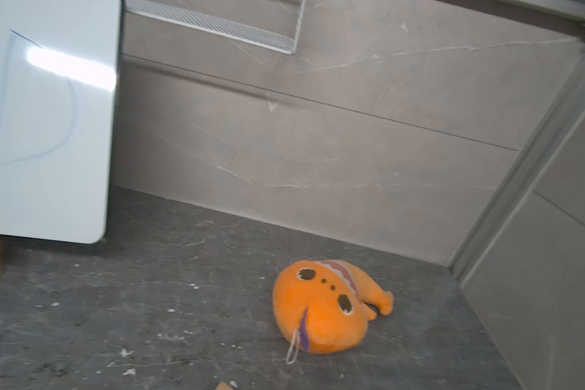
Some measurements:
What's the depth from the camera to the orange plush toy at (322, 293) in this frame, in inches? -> 14.1
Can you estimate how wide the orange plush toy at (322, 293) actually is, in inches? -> 4.2
